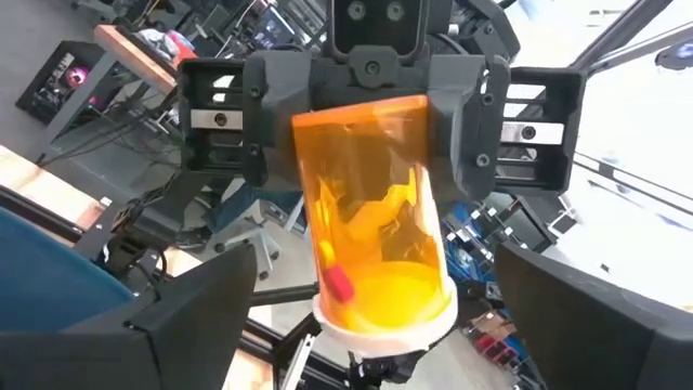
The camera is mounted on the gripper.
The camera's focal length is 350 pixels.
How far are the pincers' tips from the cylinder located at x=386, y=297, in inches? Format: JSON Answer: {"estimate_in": 0.5}
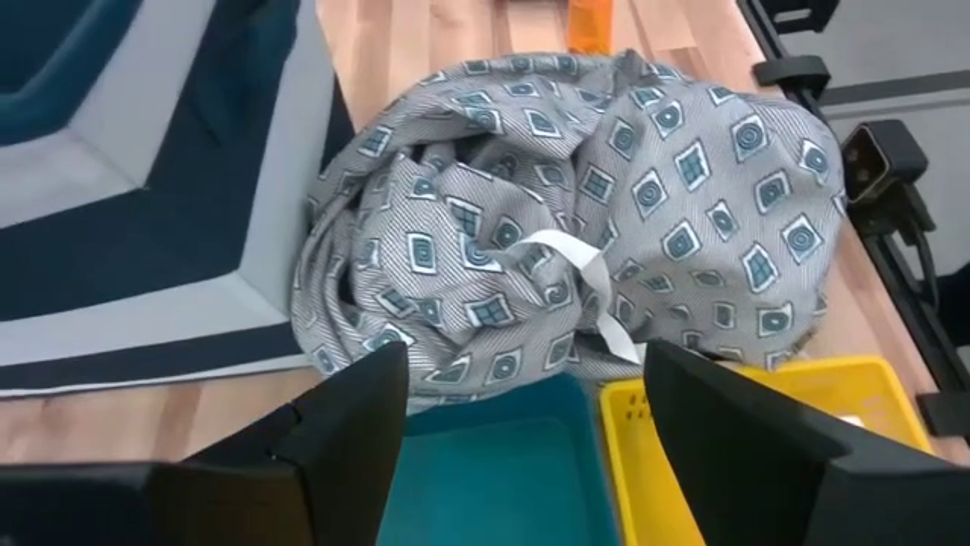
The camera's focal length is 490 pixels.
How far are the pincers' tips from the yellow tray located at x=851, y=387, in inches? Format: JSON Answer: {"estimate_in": 10.1}
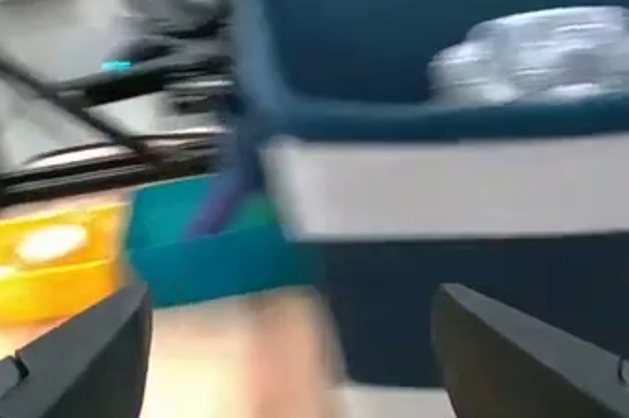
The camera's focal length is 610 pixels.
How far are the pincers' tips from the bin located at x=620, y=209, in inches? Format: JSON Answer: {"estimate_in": 4.1}
